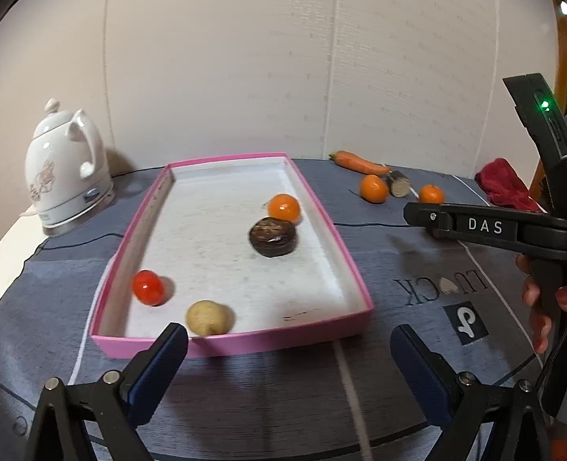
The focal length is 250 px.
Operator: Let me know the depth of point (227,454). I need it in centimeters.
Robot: 8.8 centimeters
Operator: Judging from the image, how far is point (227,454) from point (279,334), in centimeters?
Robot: 8.0 centimeters
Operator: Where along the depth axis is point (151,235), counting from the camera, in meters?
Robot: 0.243 meters
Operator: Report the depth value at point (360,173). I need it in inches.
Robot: 15.9 inches
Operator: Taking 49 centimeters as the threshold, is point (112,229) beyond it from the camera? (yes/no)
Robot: no
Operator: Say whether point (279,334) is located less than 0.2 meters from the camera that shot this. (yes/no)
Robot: yes
